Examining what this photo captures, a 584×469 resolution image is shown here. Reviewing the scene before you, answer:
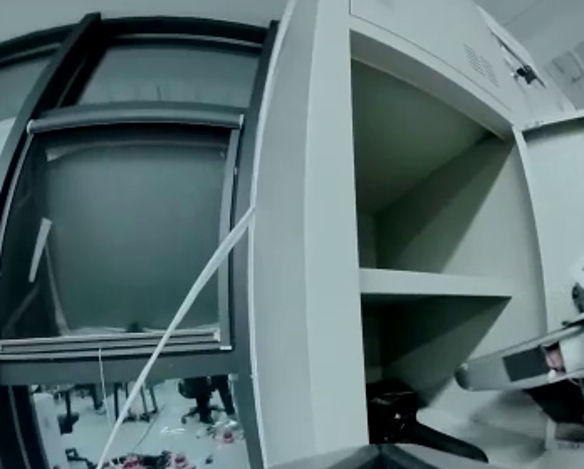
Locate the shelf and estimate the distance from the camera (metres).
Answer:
(438, 283), 0.204 metres

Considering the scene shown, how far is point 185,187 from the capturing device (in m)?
0.921

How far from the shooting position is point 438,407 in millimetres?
320

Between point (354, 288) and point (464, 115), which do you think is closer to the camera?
point (354, 288)

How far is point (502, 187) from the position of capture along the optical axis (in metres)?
0.283

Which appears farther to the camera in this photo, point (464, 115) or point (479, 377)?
point (464, 115)

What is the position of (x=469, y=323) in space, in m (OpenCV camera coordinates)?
(0.263, 0.124, 0.301)

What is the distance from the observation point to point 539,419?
0.491 ft

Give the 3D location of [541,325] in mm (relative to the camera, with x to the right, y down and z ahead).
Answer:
(288, 89, 190)

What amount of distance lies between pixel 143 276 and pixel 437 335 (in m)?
0.866

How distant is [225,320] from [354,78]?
693mm

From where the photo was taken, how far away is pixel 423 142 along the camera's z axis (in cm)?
34.0

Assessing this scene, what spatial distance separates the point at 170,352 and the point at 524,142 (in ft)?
3.004

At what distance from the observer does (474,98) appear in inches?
9.55

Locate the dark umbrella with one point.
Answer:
(406, 427)

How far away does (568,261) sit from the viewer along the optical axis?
0.588 ft

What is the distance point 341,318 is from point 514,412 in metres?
0.319

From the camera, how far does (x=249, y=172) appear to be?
2.953 feet

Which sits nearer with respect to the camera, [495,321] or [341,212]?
[341,212]
